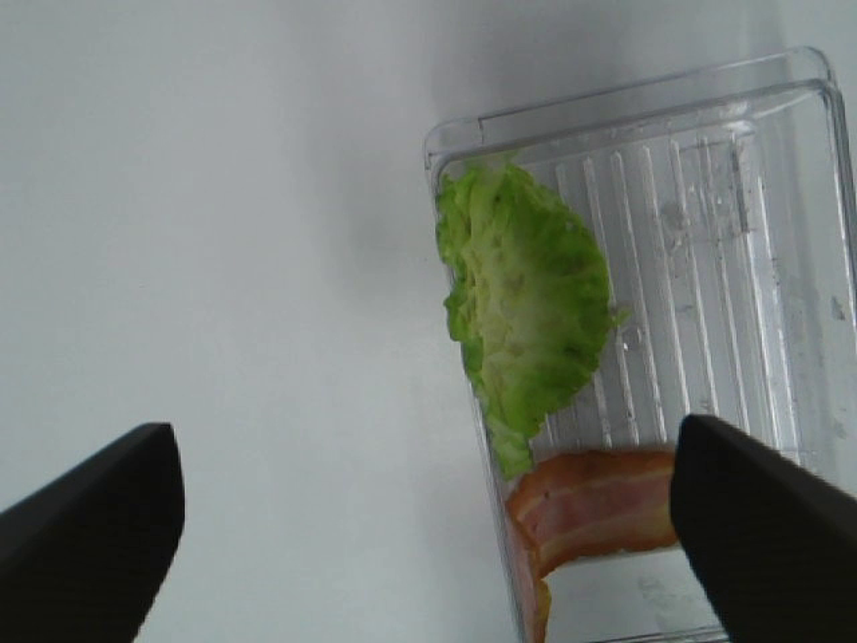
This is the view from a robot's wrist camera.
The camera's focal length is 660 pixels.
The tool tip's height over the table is 157 millimeters.
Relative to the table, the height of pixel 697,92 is 45 millimeters.
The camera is 273 millimeters above the table.
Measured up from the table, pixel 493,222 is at 22 millimeters.
